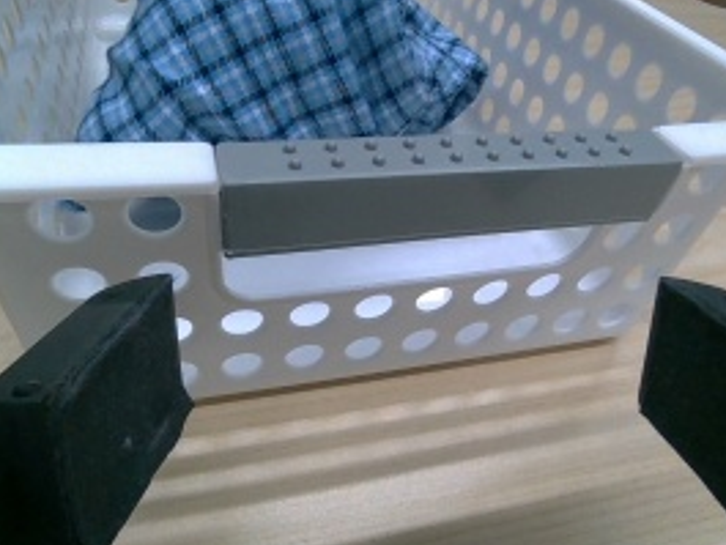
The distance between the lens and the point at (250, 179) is eight centimetres.
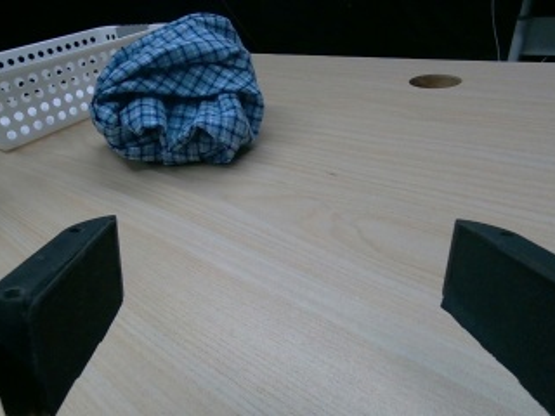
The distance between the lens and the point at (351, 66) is forty-nine centimetres.
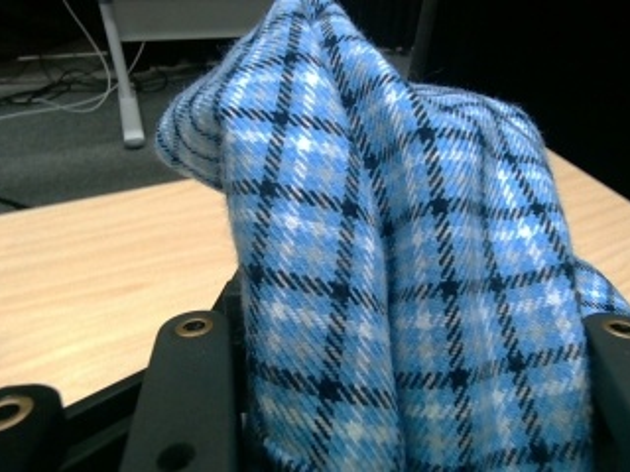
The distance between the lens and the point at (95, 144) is one hundred sixty-four centimetres.
